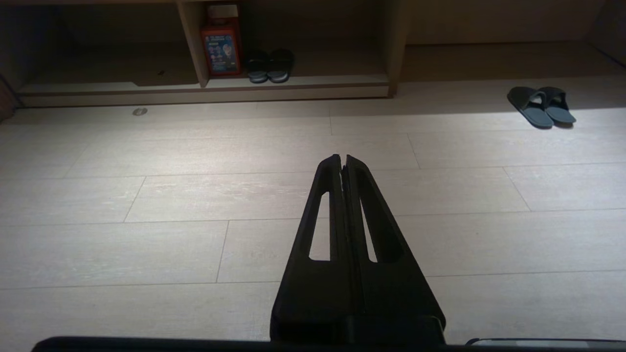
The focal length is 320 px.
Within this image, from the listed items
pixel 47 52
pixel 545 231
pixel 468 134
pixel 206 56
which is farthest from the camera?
pixel 47 52

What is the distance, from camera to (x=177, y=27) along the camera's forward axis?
1631 millimetres

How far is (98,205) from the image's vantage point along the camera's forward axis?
987 millimetres

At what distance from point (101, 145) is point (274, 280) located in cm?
89.3

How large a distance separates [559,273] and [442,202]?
332 millimetres

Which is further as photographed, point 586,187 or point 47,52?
point 47,52

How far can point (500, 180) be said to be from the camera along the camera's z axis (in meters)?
1.03

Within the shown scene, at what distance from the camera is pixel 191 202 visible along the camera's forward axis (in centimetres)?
99.0

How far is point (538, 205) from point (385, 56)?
84.3 cm

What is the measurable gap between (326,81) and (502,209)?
2.712 ft

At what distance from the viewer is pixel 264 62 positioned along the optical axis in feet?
4.61

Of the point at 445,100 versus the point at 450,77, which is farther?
the point at 450,77

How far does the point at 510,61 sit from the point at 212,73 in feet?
4.79

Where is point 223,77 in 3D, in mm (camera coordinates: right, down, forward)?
(-398, -436, 1382)

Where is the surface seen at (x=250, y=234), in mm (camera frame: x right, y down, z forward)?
(-181, 161, 902)

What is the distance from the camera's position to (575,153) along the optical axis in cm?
111.7

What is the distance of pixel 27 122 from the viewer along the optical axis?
130.4cm

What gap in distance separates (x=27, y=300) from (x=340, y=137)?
3.346ft

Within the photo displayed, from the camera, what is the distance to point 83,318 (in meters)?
0.74

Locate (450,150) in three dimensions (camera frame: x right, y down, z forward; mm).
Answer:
(488, -98, 1143)

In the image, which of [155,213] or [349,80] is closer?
[155,213]

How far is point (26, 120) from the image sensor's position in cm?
131.6

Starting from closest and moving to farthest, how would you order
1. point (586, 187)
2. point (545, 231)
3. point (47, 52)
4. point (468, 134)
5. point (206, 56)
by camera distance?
point (545, 231) → point (586, 187) → point (468, 134) → point (206, 56) → point (47, 52)
